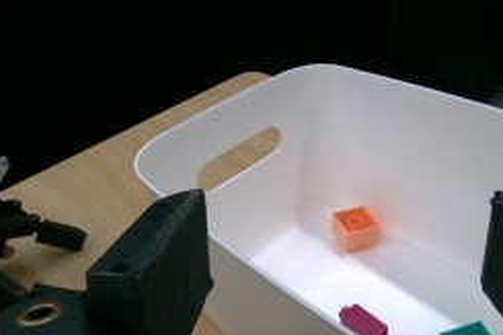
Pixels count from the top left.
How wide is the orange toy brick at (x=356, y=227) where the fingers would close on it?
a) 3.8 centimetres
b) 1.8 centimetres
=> a
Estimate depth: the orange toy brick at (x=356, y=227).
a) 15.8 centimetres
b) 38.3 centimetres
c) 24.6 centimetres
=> b
